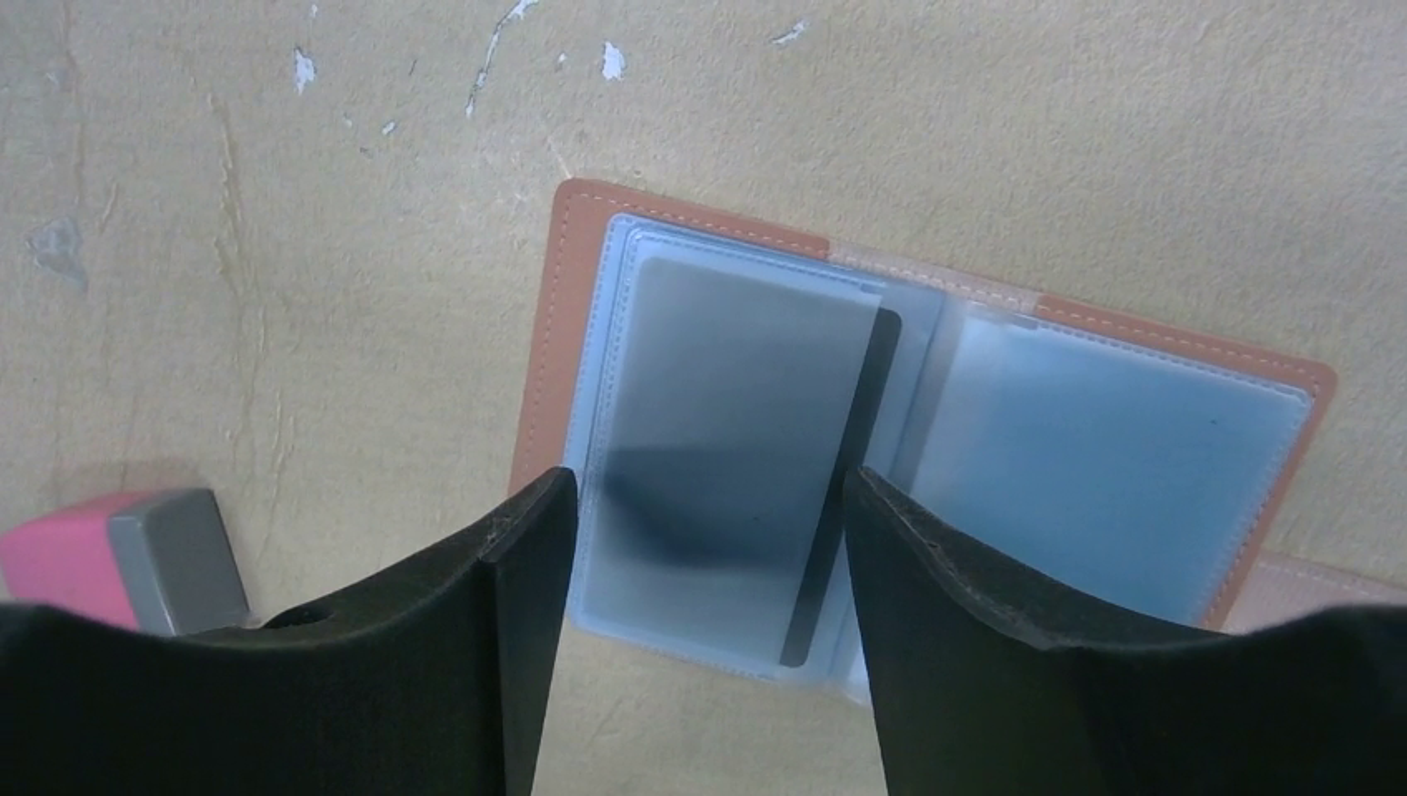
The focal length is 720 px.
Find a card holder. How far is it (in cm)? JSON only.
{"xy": [774, 360], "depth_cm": 15.6}
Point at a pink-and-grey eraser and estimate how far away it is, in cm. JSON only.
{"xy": [125, 559], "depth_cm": 17.5}
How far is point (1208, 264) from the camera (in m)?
0.141
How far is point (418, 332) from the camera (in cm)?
17.1
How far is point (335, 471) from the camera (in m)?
0.185
